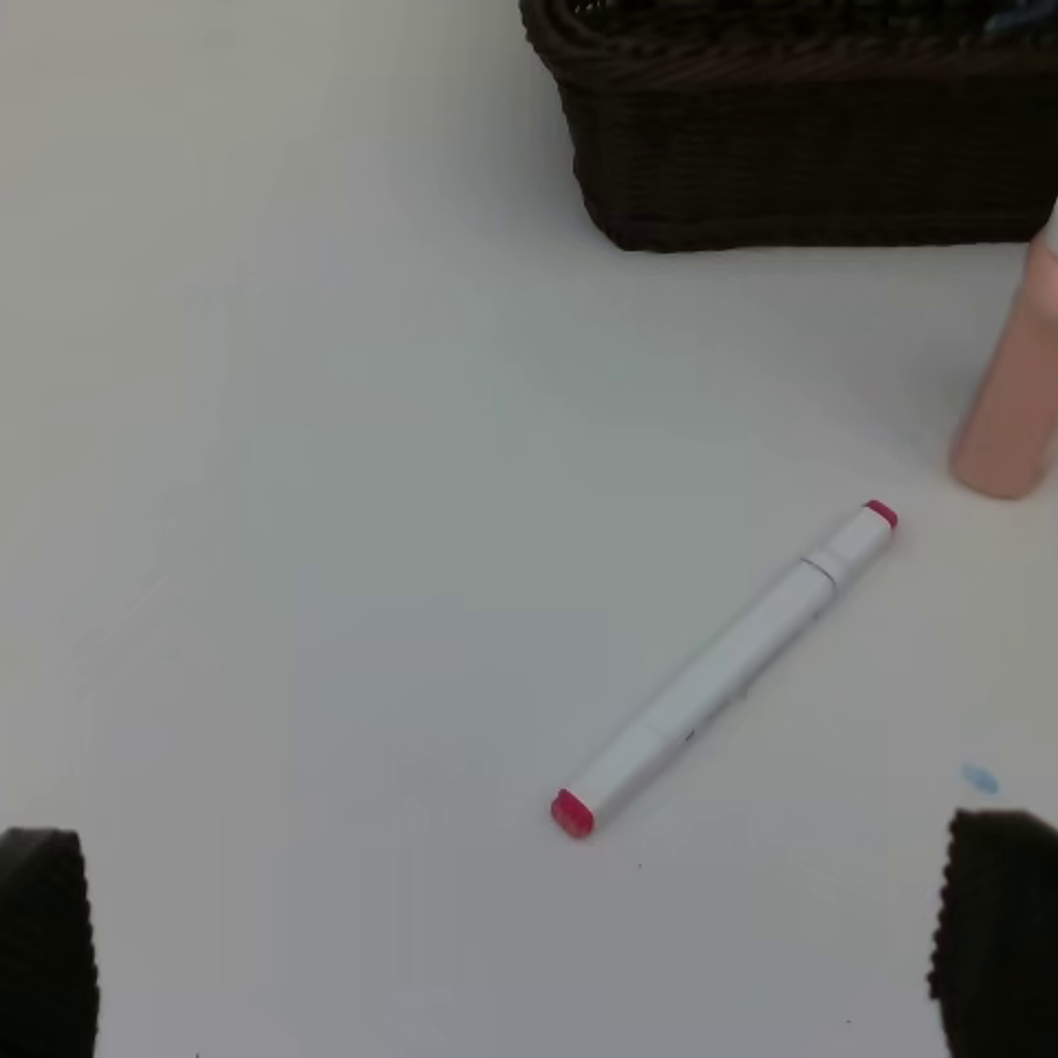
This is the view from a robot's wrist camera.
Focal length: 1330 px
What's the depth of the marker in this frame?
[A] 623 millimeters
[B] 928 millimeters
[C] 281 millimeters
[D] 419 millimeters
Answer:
[D]
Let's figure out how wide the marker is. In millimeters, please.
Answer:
17 millimeters
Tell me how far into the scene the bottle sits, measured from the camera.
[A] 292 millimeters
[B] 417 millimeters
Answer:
[B]
